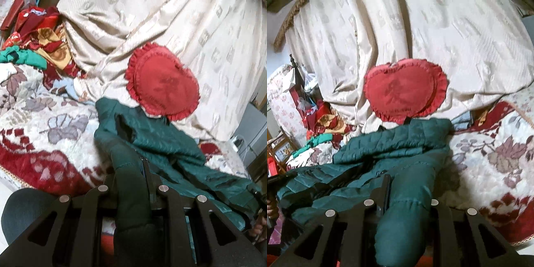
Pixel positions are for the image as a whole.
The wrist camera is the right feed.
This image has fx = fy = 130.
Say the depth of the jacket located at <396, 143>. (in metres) 0.345 m
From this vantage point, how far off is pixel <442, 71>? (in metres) 0.572 m
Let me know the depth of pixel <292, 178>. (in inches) 10.9 in
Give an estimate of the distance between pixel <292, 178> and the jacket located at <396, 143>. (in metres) 0.363 m
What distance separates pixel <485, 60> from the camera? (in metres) 0.441 m
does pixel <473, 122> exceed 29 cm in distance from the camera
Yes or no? Yes
